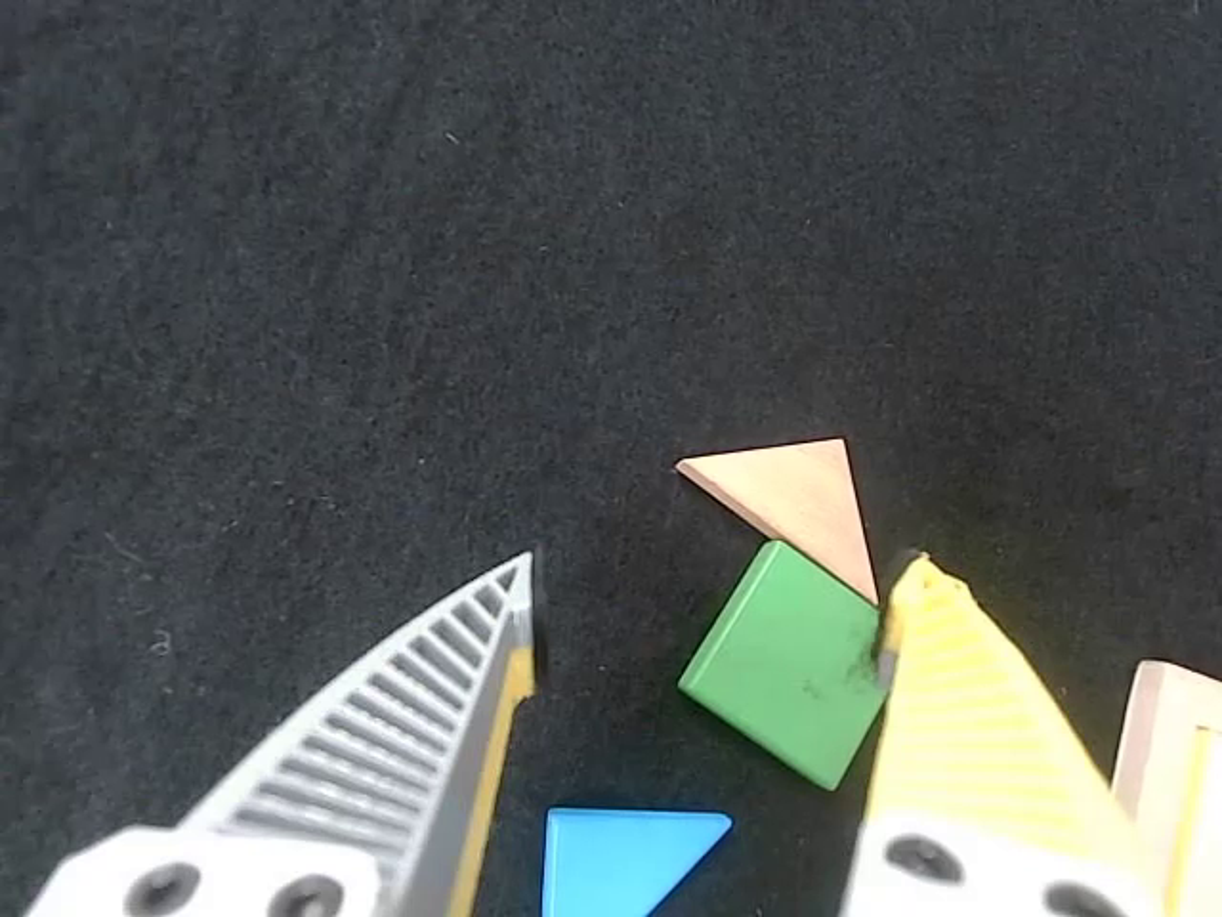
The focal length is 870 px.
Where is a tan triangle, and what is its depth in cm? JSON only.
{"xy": [791, 501], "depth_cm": 17.8}
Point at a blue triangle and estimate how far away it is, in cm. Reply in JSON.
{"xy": [621, 854], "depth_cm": 15.9}
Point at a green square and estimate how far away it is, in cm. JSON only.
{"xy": [787, 665], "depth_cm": 16.7}
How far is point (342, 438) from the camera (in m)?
0.170
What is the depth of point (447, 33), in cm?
18.6
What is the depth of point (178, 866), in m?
0.072
